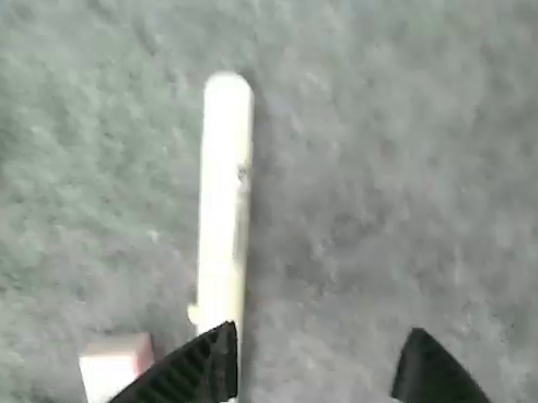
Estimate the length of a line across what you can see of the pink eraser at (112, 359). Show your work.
Real size: about 2.2 cm
Endpoints: (83, 384), (147, 332)
Apparent size = sqrt((147 - 83)^2 + (384 - 332)^2) = 82 px
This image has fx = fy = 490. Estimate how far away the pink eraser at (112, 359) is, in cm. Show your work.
Depth = focal length * real size / apparent size = 490 * 2.2 / 82 = 13.1 cm
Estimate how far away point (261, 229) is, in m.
0.138
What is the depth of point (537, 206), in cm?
13.9
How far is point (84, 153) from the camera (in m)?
0.131
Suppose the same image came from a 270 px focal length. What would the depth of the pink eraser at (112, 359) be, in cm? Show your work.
Depth = focal length * real size / apparent size = 270 * 2.2 / 82 = 7.2 cm
